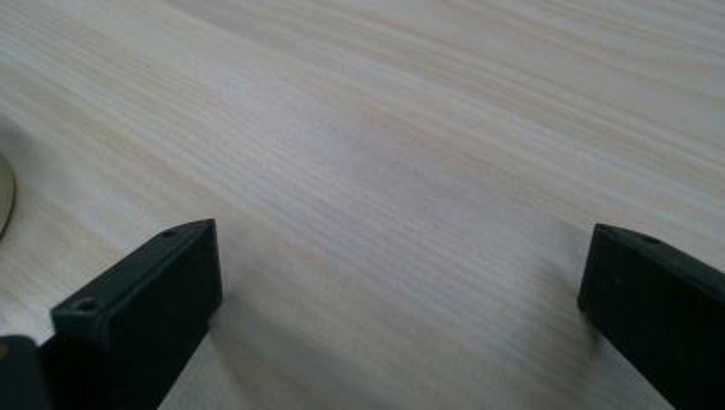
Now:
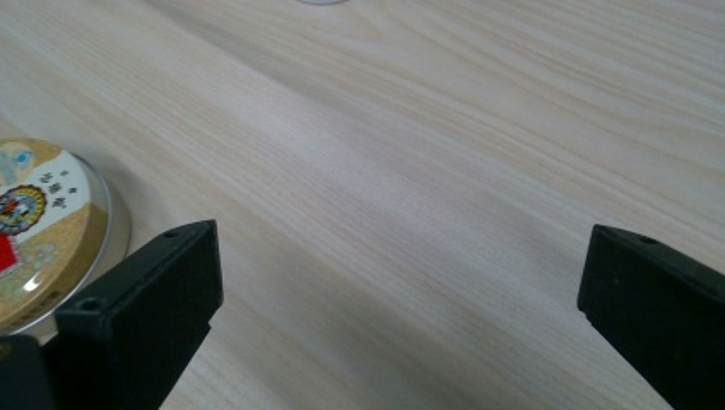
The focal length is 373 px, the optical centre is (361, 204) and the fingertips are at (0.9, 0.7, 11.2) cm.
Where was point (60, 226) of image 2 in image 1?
out of view
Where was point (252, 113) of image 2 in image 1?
[188, 62]
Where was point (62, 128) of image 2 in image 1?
out of view
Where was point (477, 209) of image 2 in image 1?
[470, 159]
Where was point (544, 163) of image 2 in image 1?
[546, 105]
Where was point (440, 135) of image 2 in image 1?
[418, 79]
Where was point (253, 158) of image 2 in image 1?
[188, 110]
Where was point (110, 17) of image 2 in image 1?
out of view
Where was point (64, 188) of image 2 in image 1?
out of view
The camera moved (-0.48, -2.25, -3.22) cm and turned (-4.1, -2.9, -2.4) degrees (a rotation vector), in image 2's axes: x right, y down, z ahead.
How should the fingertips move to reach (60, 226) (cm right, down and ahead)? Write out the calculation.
In image 1: out of view, so can't triangulate
Depth by eye: about 11.9 cm
Right of the camera = (x - centre x) * depth / focal length = (60 - 361) * 11.9 / 373 = -9.6 cm
Down from the camera = (y - centre y) * depth / focal length = (226 - 204) * 11.9 / 373 = 0.7 cm
From the fingertips = (right, down, depth) - fingertips = (-9.6, 0.7, 11.9) - (0.9, 0.7, 11.2) = (-10.5, 0.0, 0.7) cm
If I closed now, would that point be between the fingertips? no
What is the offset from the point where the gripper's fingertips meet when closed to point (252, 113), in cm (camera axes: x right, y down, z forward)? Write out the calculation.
In image 1: (188, 62)
Lens distortion: small
Corrected for the turn = (188, 62) rotated by (4.1, 2.9, 2.4) degrees = (212, 27)
Disparity in y = 27 - 113 = -86 px
Pixels from centre = 27 - 204 = -177 px
Depth = (focal length * move down - pixels from centre * move ahead) / disparity = (373 * (-2.25) - (-177) * (-3.22)) / (-86) = (-839.25 - 569.94) / (-86) = -1409.19 / (-86) = 16.4 cm
Right of the camera = (x - centre x) * depth / focal length = (252 - 361) * 16.4 / 373 = -4.8 cm
Down from the camera = (y - centre y) * depth / focal length = (113 - 204) * 16.4 / 373 = -4.0 cm
From the fingertips = (right, down, depth) - fingertips = (-4.8, -4.0, 16.4) - (0.9, 0.7, 11.2) = (-5.7, -4.7, 5.2) cm
If I closed now, would that point be between the fingertips? no
